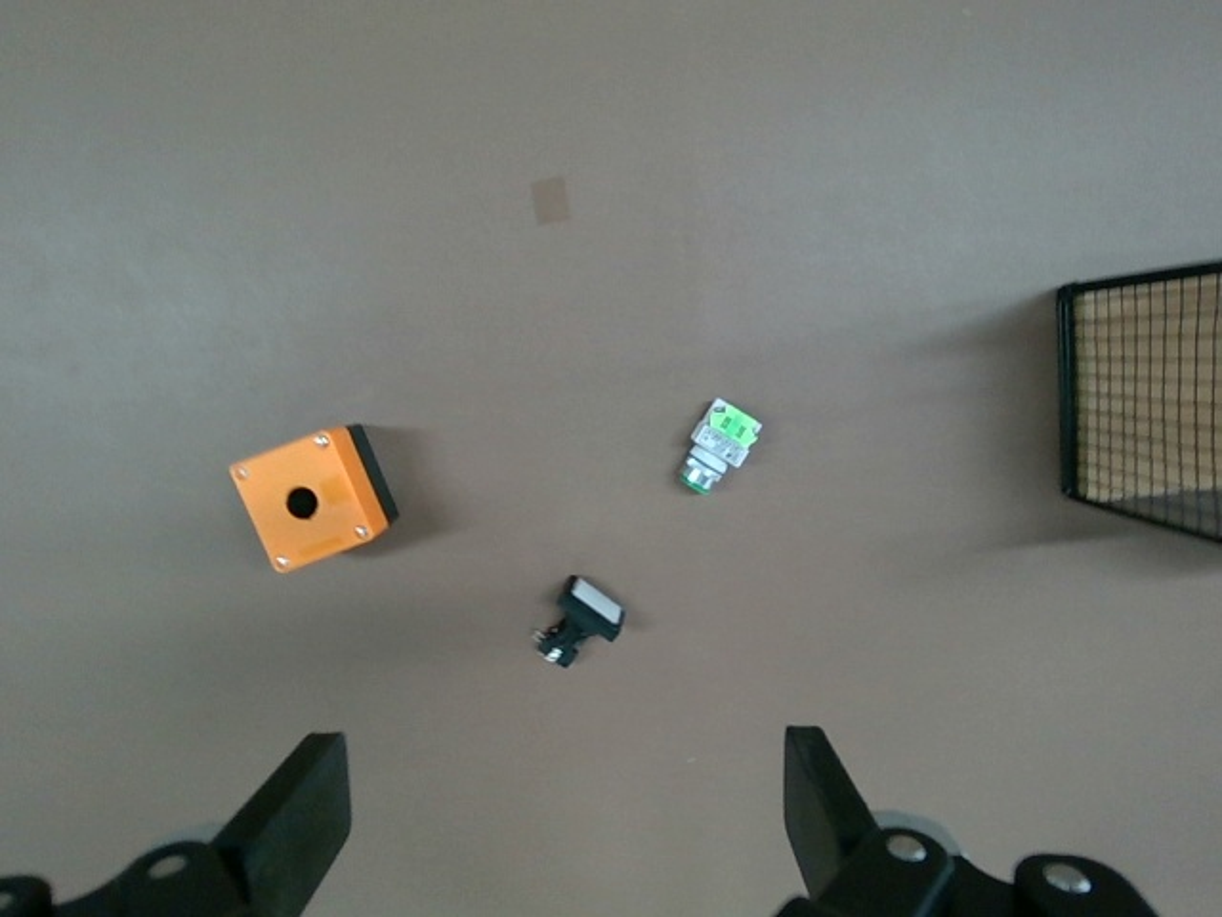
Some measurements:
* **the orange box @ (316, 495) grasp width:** 89mm
